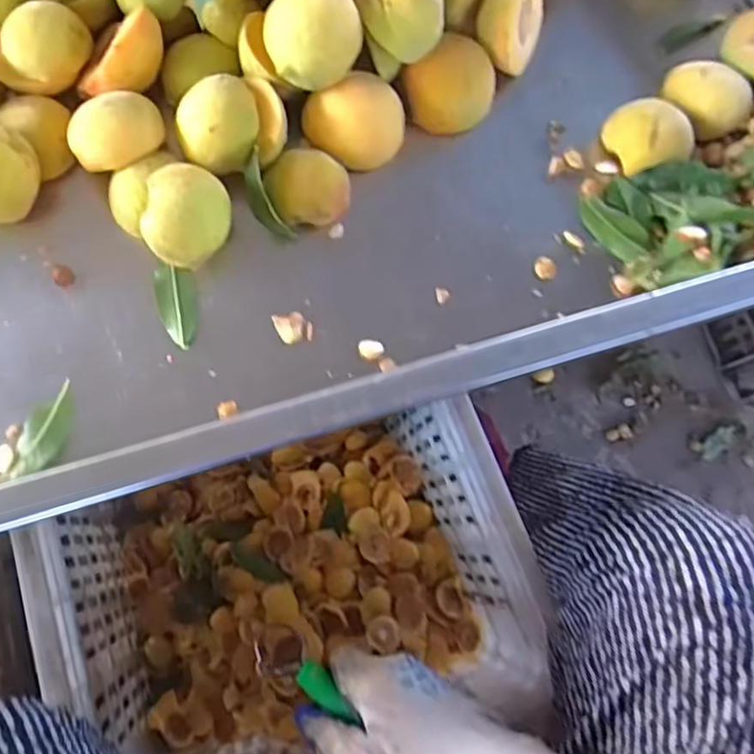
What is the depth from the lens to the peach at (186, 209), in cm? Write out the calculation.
Edges: (185, 163), (186, 270)
Real size across the line of sight ≈ 6.6 cm
Size in the image = √((186 - 185)² + (270 - 163)²) = 107 px
Focal length ≈ 650 px
Distance = focal length · real size / size in the image = 650 · 6.6 / 107 = 40.1 cm
